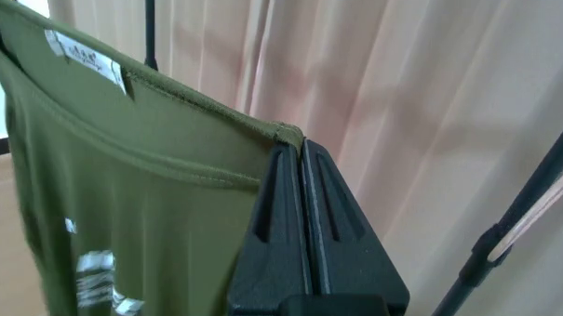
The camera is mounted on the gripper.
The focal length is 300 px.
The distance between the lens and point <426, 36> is 59.2 centimetres.
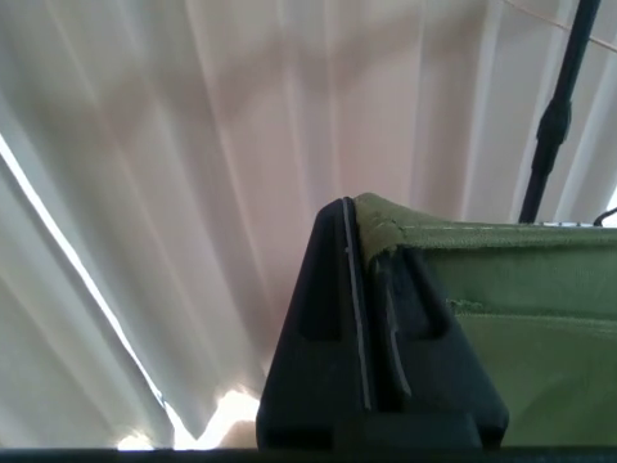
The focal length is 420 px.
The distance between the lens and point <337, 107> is 71.7 centimetres.
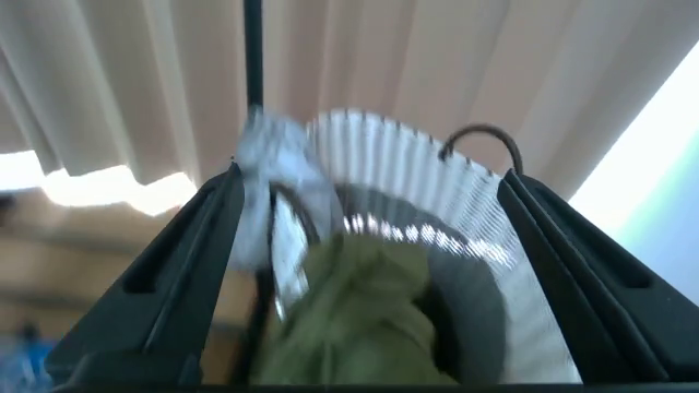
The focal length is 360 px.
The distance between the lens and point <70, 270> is 75.9 centimetres.
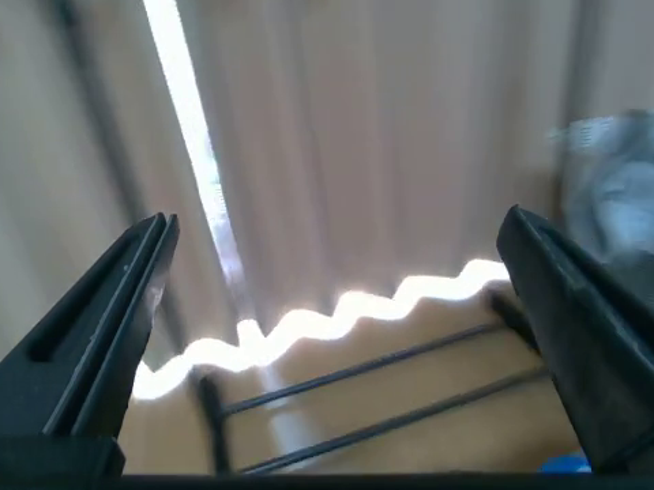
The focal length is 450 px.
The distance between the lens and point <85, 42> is 73.6 centimetres.
